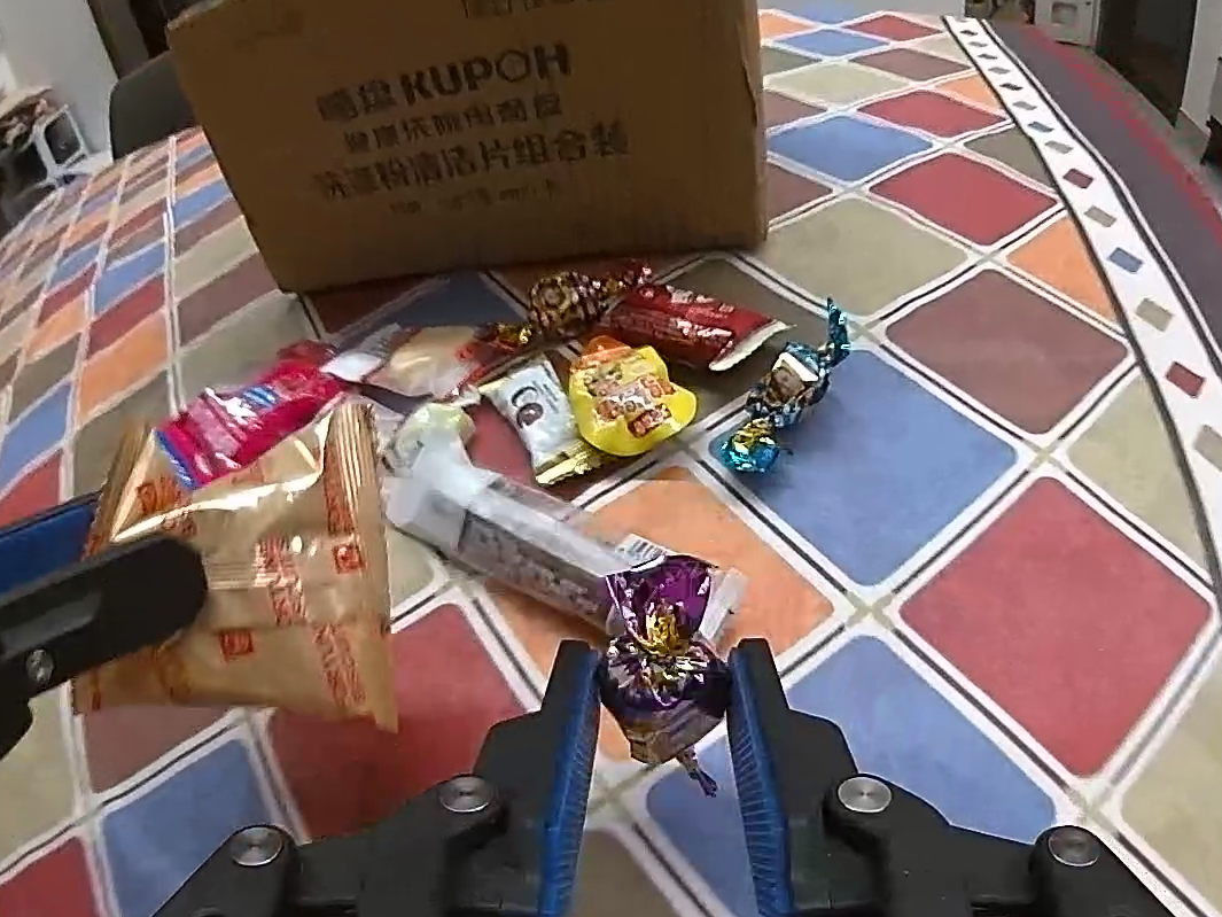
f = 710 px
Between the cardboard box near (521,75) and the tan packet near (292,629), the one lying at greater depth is the cardboard box.
